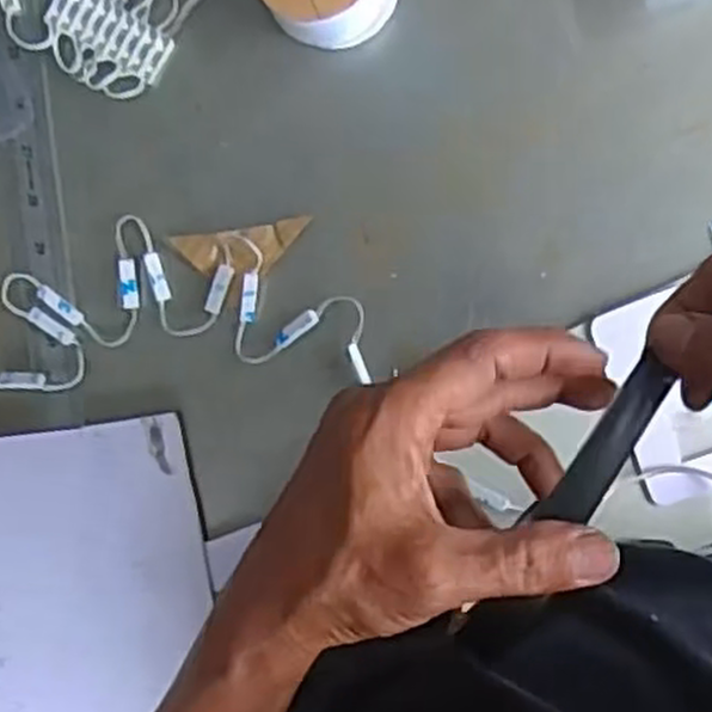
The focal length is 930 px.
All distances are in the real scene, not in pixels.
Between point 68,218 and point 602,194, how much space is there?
28.8cm

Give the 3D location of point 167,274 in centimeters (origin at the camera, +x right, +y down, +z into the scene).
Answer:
(-10.0, -4.3, 51.8)

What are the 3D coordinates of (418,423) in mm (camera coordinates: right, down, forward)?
(21, 23, 309)

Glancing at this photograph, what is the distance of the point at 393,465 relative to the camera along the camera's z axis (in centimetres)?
30.6

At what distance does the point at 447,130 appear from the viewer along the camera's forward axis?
1.622 feet

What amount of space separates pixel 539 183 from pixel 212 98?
0.584ft

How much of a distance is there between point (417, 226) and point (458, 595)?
252 mm

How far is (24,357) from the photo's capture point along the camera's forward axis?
0.529 metres

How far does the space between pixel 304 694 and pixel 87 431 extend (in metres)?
0.199

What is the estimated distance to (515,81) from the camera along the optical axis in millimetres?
492

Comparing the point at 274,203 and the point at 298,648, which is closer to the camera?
the point at 298,648

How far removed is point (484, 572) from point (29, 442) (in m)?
0.309

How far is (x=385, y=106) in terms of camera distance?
1.639 feet

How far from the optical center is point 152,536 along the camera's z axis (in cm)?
52.1

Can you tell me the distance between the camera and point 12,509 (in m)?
0.514

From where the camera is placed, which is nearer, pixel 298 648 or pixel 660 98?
pixel 298 648

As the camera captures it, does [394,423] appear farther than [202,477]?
No

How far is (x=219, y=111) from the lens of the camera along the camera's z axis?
1.680ft

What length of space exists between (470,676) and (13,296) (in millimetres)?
338

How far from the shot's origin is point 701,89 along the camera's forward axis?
0.482 meters

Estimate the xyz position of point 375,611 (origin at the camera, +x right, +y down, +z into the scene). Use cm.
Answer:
(0.7, 8.3, 29.8)
